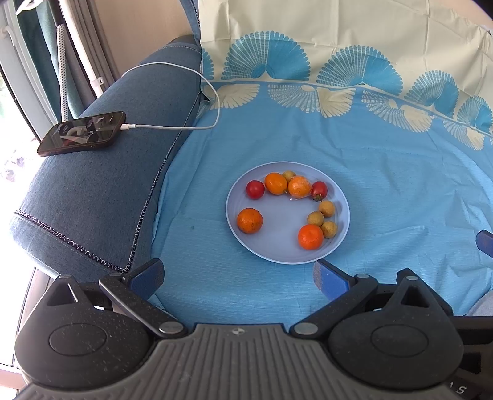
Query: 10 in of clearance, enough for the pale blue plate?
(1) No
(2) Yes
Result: 2
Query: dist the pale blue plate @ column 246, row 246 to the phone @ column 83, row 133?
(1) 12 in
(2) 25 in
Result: 1
